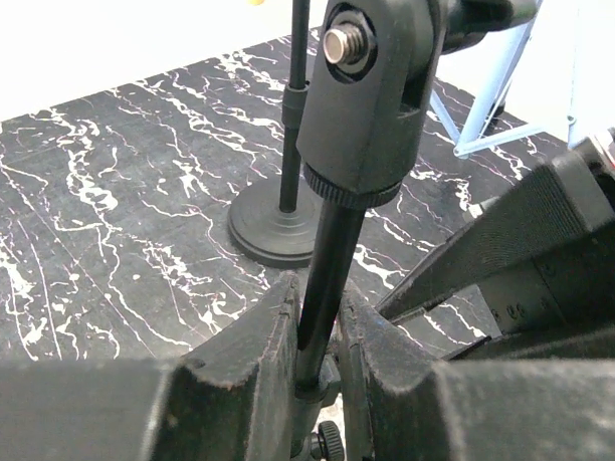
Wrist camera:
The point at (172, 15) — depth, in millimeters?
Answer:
That's 605 mm.
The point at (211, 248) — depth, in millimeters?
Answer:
That's 402 mm.
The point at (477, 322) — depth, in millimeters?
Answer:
That's 373 mm.
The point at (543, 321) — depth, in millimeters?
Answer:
That's 150 mm.
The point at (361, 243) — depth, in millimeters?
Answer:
That's 425 mm.
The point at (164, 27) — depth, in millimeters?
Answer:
That's 606 mm.
